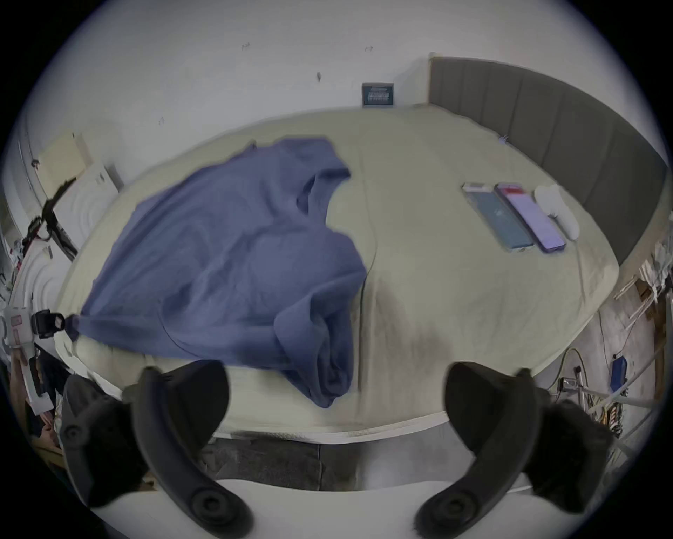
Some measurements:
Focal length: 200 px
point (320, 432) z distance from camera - 5 inches.
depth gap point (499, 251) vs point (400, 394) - 3 inches.
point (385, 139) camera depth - 17 inches.
